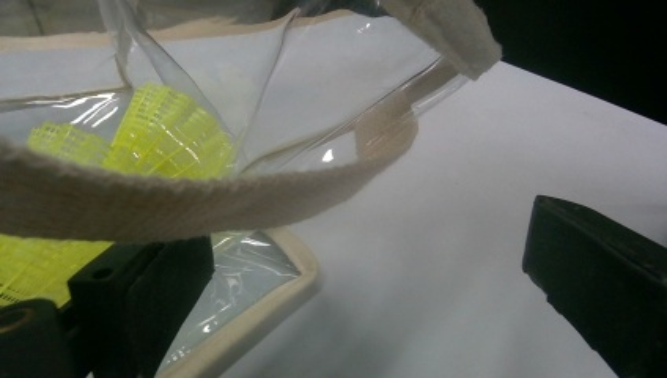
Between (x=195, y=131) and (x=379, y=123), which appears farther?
(x=195, y=131)

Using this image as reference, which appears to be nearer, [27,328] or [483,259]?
[27,328]

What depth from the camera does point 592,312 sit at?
0.232ft

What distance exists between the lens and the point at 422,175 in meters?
0.269

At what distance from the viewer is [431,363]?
157 mm

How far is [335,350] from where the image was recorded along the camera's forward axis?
0.153 meters

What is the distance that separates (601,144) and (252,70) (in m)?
0.395

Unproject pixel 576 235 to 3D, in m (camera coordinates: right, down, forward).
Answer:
(0.051, 0.010, 0.071)

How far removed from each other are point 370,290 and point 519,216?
0.470 feet

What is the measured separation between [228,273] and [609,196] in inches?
12.81

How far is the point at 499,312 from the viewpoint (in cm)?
18.5

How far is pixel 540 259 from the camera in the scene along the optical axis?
0.270 ft

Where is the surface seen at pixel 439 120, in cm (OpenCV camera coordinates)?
(10.7, -7.0, 34.5)

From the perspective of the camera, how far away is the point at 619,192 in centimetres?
30.6

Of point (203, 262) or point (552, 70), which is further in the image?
point (552, 70)

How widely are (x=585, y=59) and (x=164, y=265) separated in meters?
0.705

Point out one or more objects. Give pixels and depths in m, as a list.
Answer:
- cream strap (197, 202): 0.044 m

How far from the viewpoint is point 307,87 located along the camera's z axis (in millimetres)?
357
